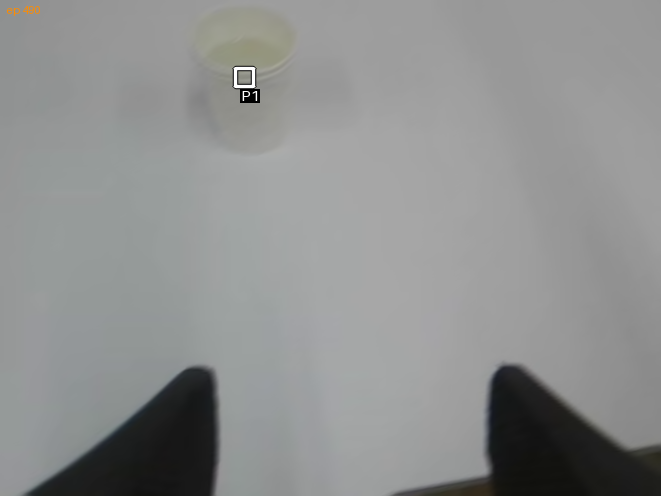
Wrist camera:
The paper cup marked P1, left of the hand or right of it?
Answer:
To line up with the paper cup marked P1, the gripper must shift left.
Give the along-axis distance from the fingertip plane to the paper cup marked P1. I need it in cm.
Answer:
The along-axis distance from the fingertips to the paper cup marked P1 works out to 30.5 cm.
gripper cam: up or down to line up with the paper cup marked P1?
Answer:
The gripper, to aim squarely at the paper cup marked P1, must move in the image up.
